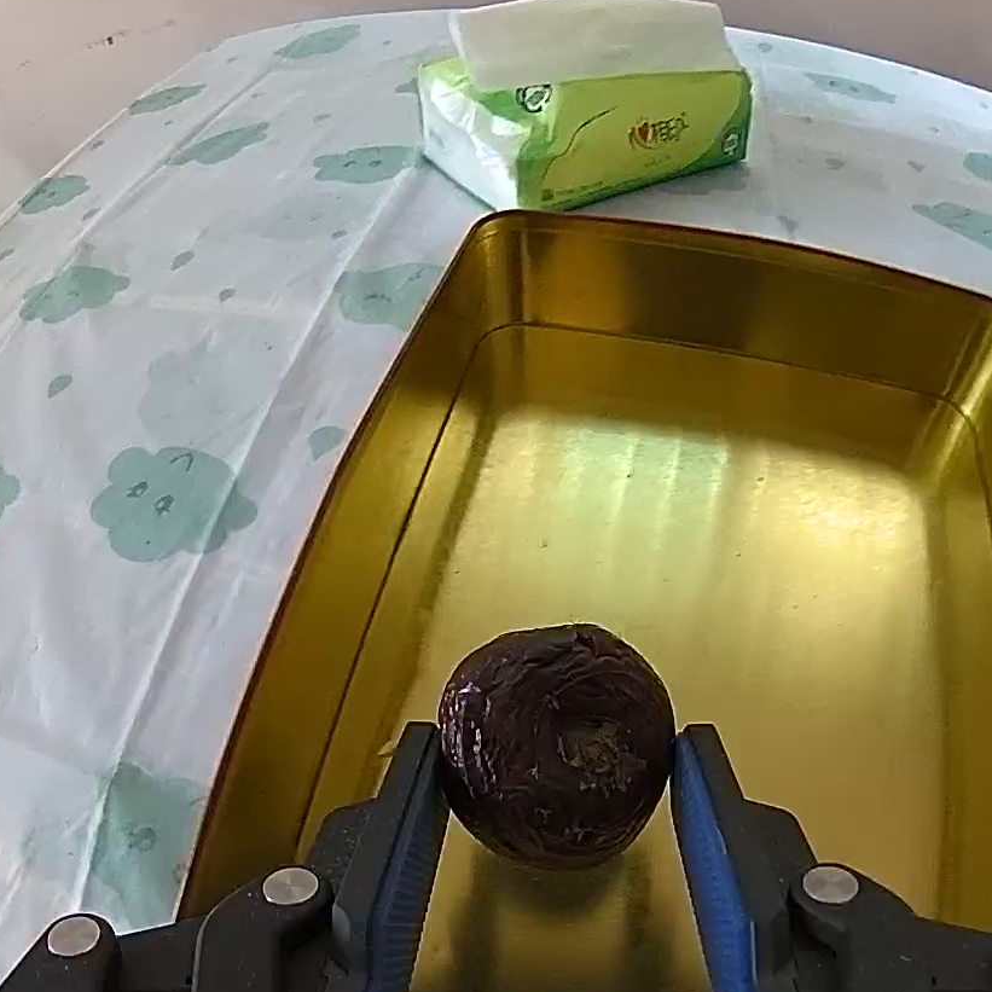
From the camera's point of view, which is nearer: the green tissue pack or the dark brown fruit at pixel (556, 723)? -> the dark brown fruit
Compared to 0.82 inches, is the dark brown fruit at pixel (556, 723) wider? True or false? -> true
